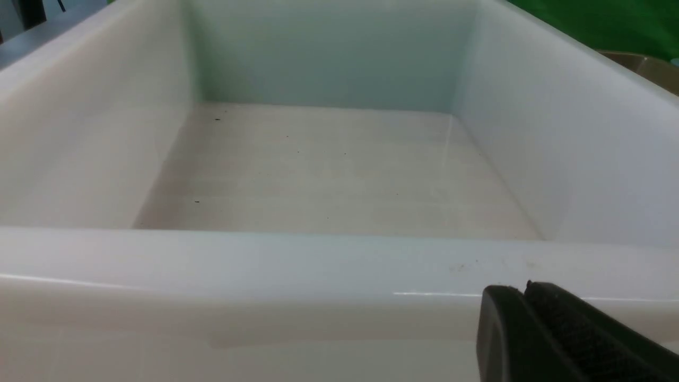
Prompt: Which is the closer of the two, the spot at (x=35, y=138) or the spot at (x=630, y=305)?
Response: The spot at (x=630, y=305)

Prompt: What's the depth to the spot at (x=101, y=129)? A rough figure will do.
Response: 322 millimetres

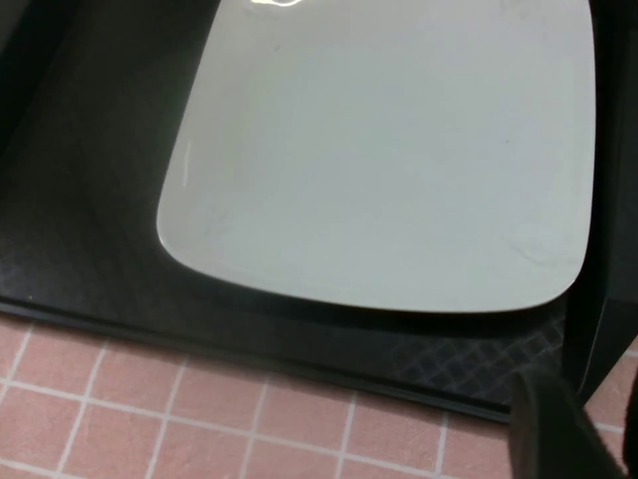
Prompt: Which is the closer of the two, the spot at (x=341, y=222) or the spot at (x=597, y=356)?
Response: The spot at (x=597, y=356)

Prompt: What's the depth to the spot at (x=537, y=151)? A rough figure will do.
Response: 358 millimetres

